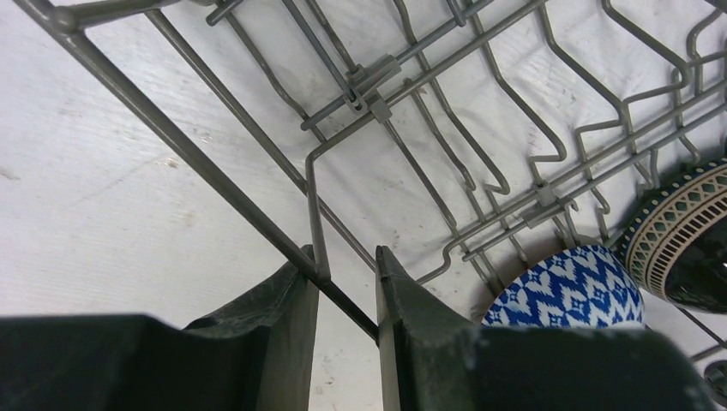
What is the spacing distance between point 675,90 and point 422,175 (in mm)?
150

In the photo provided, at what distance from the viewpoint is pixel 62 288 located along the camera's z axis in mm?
204

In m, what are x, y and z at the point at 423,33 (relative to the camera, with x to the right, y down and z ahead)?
(0.028, -0.080, 0.167)

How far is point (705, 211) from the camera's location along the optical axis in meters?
0.213

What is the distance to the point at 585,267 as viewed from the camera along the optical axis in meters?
0.232

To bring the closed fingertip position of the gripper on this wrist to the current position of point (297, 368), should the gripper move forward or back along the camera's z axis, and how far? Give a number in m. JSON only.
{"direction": "back", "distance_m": 0.053}

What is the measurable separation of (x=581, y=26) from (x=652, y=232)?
0.139 metres

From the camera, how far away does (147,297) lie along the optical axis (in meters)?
0.217

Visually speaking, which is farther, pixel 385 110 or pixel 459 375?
pixel 385 110

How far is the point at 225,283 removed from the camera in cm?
22.2

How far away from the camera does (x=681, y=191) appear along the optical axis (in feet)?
0.729

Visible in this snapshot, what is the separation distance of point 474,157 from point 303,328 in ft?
0.466

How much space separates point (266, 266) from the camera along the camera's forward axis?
0.722 ft

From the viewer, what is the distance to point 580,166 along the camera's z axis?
0.723 ft

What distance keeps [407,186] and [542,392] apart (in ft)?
0.593

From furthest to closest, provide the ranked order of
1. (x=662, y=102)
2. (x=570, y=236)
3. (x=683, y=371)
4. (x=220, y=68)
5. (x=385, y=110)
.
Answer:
1. (x=570, y=236)
2. (x=662, y=102)
3. (x=385, y=110)
4. (x=220, y=68)
5. (x=683, y=371)

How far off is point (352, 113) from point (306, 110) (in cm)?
2.2

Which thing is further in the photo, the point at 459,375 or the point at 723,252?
the point at 723,252

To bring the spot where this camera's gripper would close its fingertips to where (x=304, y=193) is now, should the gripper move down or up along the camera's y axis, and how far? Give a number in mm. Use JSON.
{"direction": "up", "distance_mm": 26}

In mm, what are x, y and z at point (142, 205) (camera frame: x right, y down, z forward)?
(-111, -2, 187)

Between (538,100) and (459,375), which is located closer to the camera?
(459,375)

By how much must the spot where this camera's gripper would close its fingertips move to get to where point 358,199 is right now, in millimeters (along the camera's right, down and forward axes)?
(4, -23, 58)

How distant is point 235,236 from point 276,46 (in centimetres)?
10.3

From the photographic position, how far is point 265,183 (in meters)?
0.193

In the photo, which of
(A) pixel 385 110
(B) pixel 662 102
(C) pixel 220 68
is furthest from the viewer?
(B) pixel 662 102

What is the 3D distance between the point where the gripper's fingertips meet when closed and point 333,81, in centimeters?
8.0

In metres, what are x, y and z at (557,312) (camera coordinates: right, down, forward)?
(0.116, 0.060, 0.217)
